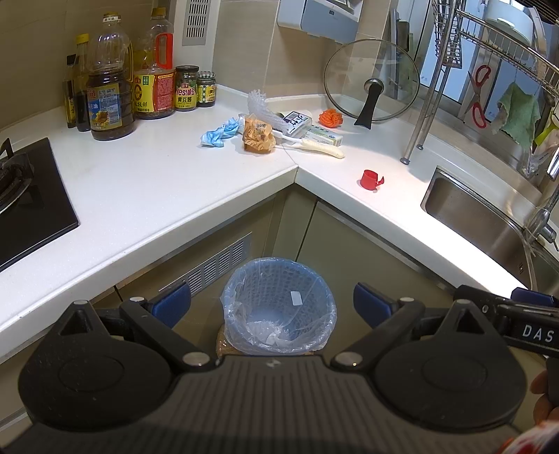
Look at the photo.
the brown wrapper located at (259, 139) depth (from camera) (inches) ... 19.0
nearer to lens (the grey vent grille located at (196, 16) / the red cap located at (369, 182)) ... red cap
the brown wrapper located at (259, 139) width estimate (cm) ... 5.9
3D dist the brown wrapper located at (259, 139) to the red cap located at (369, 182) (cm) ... 22.7
